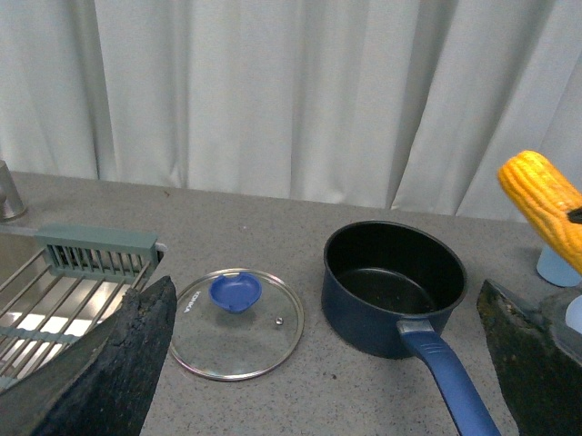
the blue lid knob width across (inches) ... 2.3
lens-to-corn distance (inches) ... 13.1
